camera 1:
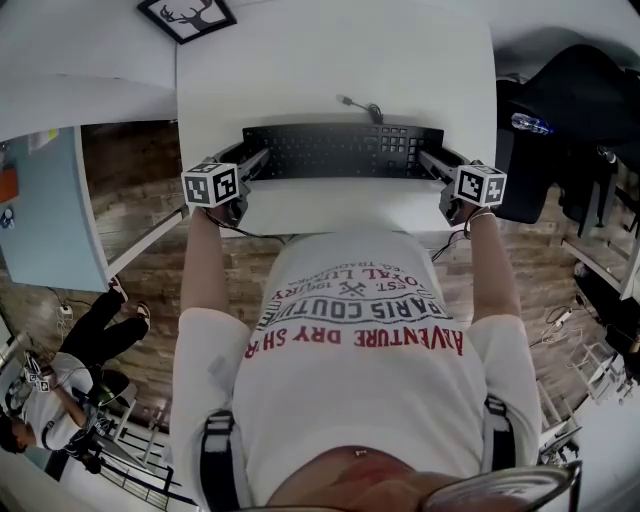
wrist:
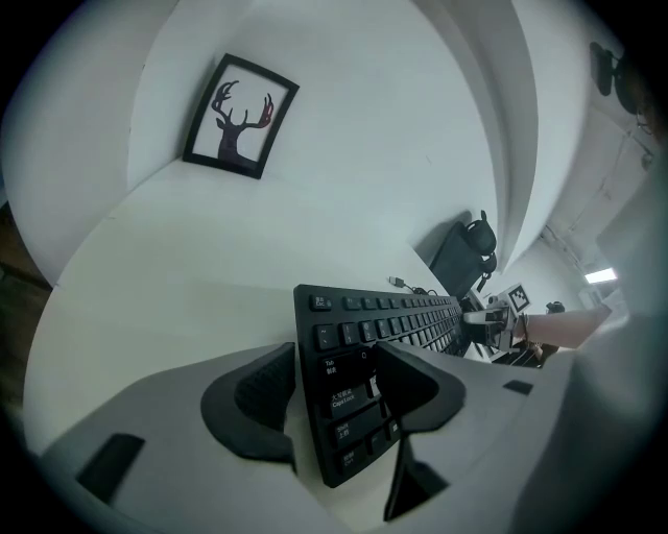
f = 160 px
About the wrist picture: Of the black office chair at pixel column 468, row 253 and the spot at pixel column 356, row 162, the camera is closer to the spot at pixel column 356, row 162.
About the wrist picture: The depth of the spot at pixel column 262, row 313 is 11.4 cm.
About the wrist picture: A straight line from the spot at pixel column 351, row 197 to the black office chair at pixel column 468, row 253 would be 81.0 cm long.
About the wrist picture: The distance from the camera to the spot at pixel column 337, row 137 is 29.6 cm.
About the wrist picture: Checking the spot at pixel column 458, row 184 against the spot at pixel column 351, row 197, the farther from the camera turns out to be the spot at pixel column 458, row 184.
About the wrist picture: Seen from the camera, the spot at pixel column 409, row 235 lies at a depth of 65.7 cm.
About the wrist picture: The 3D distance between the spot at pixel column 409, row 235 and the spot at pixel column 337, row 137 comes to 50.9 cm.
